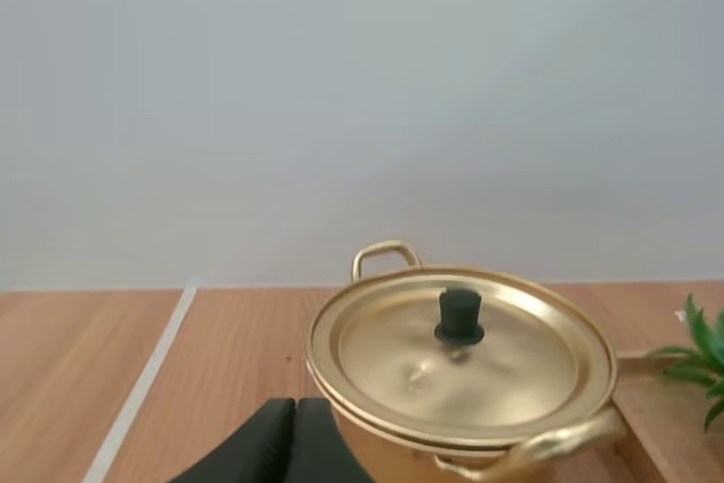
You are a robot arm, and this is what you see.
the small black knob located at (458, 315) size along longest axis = 3.2 centimetres
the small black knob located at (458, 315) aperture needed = 2.0 centimetres
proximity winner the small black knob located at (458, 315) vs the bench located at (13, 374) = the small black knob
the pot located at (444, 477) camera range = 24.6 centimetres
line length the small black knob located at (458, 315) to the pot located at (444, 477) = 8.2 centimetres
